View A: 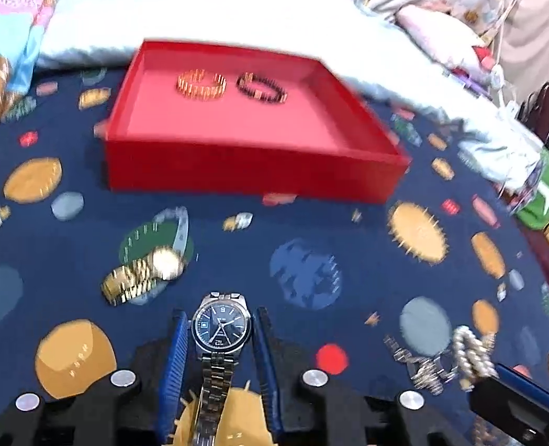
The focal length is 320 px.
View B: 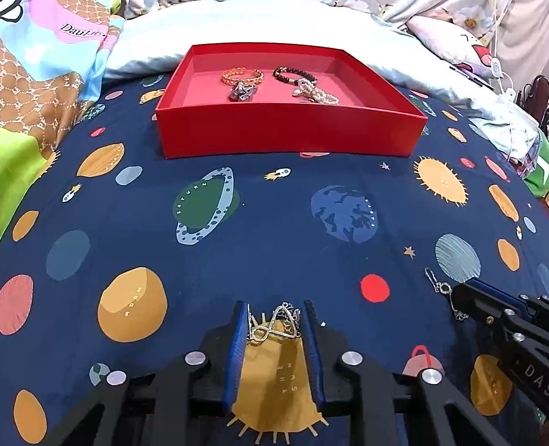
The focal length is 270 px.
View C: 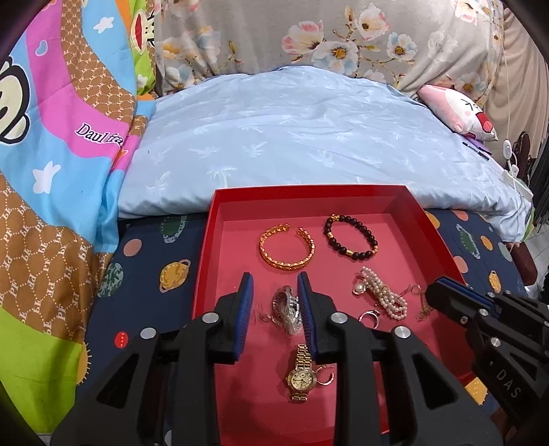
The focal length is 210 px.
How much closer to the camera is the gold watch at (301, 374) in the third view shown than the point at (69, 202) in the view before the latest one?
5 cm
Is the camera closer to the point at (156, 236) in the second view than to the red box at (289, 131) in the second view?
Yes
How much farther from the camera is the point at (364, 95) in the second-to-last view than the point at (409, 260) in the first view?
6 cm
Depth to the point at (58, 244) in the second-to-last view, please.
About 15 cm
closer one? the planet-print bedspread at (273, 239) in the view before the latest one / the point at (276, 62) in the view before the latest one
The planet-print bedspread at (273, 239) in the view before the latest one
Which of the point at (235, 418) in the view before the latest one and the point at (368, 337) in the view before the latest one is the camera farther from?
The point at (368, 337) in the view before the latest one
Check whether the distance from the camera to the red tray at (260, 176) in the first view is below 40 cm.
Yes
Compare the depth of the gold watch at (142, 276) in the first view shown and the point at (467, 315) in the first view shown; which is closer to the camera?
The gold watch at (142, 276) in the first view shown
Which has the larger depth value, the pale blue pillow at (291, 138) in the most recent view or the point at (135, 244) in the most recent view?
The pale blue pillow at (291, 138) in the most recent view
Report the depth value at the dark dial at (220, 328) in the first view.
About 11 cm
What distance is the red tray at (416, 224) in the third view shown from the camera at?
About 21 cm
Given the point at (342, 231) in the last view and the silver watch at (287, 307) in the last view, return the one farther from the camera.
The point at (342, 231) in the last view
